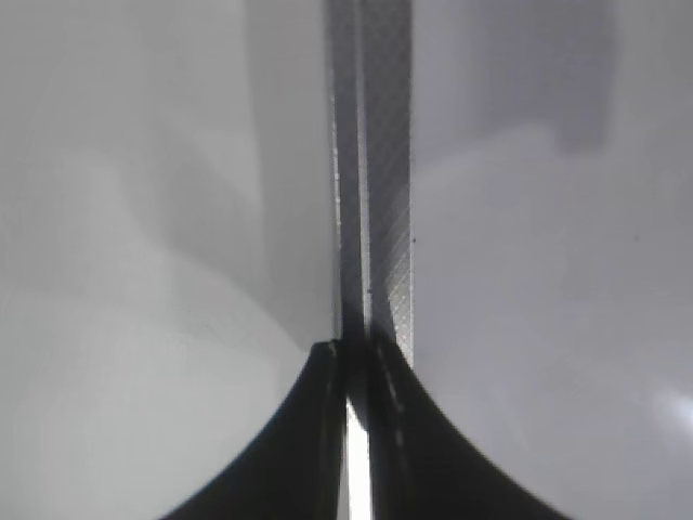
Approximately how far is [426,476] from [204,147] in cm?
8.2

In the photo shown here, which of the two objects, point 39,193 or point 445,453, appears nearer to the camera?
point 445,453

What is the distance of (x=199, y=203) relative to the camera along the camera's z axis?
0.398 ft

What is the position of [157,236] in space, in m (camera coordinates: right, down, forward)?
(-0.045, -0.002, 0.124)

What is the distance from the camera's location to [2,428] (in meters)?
0.137

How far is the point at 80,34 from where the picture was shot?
0.111 m

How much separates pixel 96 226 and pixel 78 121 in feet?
0.077

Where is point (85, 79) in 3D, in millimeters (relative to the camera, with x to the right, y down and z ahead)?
(-56, -35, 113)

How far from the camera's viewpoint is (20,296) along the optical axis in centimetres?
12.7

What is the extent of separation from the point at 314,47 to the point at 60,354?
9.6 centimetres

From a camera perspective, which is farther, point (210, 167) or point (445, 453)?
point (210, 167)

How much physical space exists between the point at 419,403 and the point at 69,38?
0.101 metres

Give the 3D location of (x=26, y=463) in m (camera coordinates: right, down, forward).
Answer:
(-0.085, 0.057, 0.140)

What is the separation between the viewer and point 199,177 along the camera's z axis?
4.71 inches

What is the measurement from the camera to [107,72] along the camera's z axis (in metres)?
0.113

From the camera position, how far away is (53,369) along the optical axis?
13.4 centimetres

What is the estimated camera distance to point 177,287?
128mm

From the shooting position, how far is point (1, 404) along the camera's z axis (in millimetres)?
135

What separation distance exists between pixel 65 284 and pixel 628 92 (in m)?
0.134
